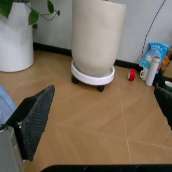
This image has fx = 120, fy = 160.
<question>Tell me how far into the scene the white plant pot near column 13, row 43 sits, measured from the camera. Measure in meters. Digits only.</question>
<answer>0.946</answer>
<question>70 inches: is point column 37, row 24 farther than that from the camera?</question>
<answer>no</answer>
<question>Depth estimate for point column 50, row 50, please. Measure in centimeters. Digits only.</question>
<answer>143.6</answer>
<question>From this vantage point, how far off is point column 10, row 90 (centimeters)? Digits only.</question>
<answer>86.7</answer>
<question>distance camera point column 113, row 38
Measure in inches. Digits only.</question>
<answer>32.0</answer>
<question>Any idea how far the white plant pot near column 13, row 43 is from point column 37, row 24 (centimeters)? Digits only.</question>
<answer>43.8</answer>
